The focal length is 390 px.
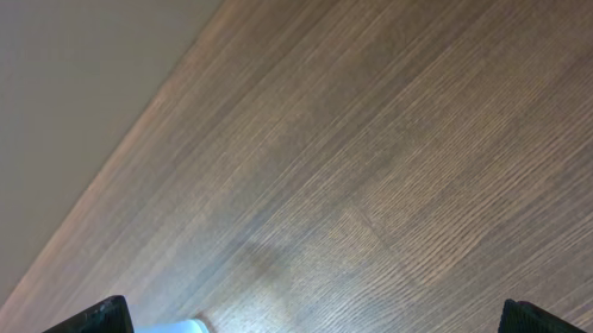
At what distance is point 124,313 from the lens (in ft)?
0.311

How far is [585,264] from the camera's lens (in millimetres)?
259

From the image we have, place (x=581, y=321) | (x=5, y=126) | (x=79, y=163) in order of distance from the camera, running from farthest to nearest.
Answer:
(x=79, y=163) → (x=5, y=126) → (x=581, y=321)

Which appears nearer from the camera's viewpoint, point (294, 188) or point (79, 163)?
point (294, 188)

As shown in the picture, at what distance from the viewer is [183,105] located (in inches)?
18.98

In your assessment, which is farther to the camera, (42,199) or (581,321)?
(42,199)

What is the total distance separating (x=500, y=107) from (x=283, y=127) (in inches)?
8.10

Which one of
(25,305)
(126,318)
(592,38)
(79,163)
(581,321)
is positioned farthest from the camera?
(25,305)

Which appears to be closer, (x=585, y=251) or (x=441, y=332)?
(x=585, y=251)

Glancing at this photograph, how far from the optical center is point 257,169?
1.358 feet

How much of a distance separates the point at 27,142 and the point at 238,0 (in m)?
0.294

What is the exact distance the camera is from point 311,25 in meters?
0.407

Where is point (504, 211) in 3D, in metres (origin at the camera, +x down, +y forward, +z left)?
(0.035, 0.291, -0.163)

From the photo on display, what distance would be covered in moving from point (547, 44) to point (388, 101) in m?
0.134

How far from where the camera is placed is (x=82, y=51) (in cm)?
43.2

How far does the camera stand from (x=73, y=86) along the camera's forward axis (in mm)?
452

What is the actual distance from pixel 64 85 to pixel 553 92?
0.482m

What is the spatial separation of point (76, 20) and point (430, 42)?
35.0 centimetres

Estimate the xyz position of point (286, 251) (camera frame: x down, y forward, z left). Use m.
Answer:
(0.084, 0.383, 0.009)

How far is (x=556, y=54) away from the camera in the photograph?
0.289 m

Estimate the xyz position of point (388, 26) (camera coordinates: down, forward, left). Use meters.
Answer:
(-0.133, 0.363, -0.088)

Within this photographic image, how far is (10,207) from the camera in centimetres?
51.3

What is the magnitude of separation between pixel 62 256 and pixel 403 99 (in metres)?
0.506
